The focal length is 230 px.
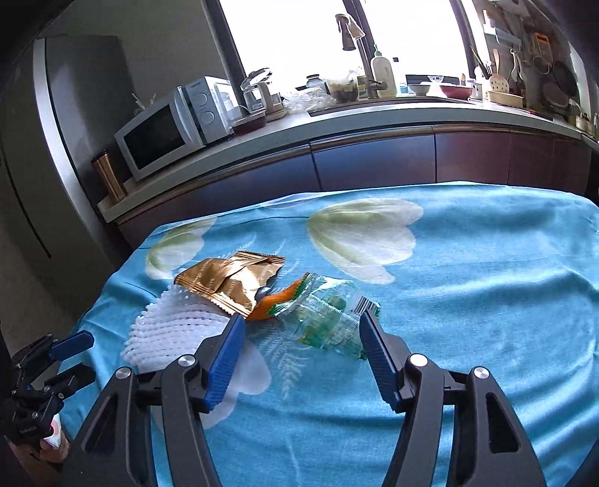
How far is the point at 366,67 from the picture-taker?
0.704 metres

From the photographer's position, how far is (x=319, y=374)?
0.482ft

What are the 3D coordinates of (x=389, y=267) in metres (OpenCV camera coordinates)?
(0.082, 0.007, 0.201)

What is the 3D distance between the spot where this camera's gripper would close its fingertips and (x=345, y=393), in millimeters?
59

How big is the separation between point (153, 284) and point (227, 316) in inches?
7.96

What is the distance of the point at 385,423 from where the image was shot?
107 mm

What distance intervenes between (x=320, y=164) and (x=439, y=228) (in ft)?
1.315

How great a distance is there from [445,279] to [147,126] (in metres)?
0.942

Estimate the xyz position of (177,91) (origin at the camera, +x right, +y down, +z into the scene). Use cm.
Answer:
(-39.5, -53.9, 50.8)

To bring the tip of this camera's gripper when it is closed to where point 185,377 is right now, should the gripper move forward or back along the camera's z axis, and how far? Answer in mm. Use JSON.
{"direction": "back", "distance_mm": 63}

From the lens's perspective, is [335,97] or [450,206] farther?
[335,97]

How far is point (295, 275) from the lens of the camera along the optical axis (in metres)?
0.229

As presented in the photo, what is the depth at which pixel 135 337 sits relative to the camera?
0.532ft

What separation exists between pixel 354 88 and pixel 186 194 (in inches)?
31.00

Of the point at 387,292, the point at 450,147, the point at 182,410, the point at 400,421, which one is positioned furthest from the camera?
the point at 450,147

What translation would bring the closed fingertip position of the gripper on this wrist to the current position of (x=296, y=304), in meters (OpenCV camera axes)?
(-0.004, -0.003, 0.041)

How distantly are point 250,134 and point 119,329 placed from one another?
0.617m

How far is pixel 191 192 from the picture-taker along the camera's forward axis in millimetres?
582

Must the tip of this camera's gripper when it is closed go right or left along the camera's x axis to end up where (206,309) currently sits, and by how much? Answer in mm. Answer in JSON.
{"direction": "left", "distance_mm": 74}

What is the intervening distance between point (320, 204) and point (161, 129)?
2.346 feet

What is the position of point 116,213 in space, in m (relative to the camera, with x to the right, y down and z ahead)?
(-0.641, -0.161, 0.602)

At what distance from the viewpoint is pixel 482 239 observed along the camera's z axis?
18.5cm

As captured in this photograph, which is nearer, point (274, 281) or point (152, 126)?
point (274, 281)

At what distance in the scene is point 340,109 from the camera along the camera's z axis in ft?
2.378

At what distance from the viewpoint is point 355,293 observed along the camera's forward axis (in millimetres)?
165

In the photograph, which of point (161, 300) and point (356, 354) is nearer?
point (356, 354)

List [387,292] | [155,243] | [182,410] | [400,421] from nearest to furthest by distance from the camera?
[182,410]
[400,421]
[387,292]
[155,243]
